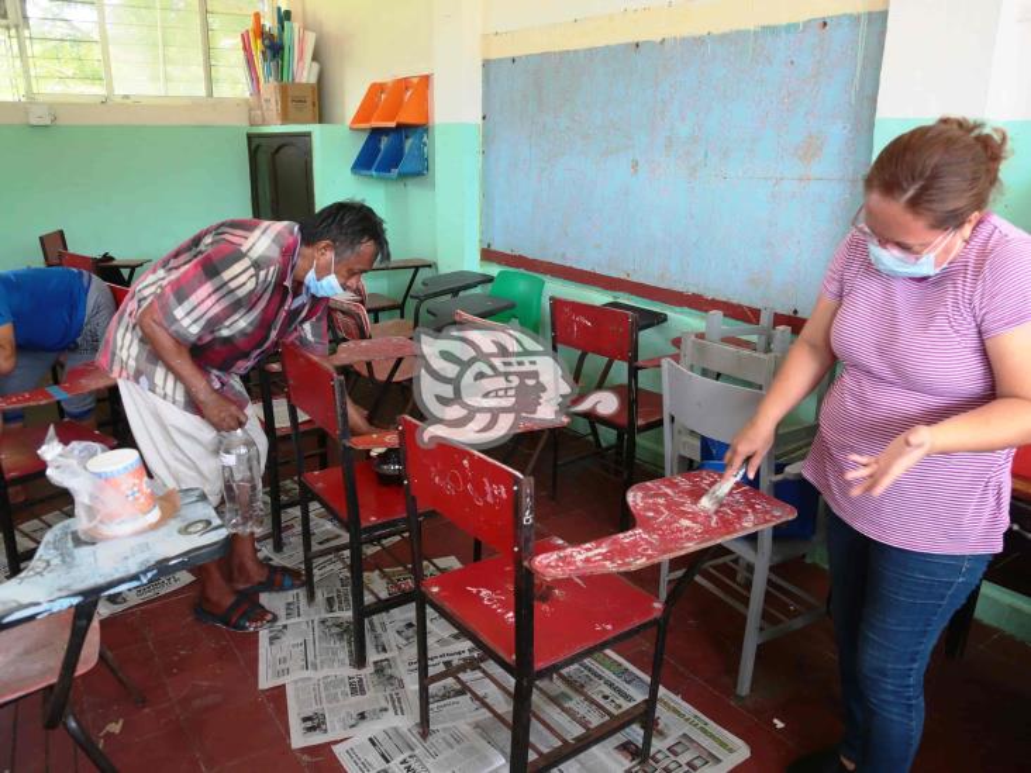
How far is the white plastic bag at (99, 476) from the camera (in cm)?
124.7
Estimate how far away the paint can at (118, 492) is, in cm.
126.1
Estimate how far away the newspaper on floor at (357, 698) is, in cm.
190.8
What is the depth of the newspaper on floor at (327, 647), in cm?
213.3
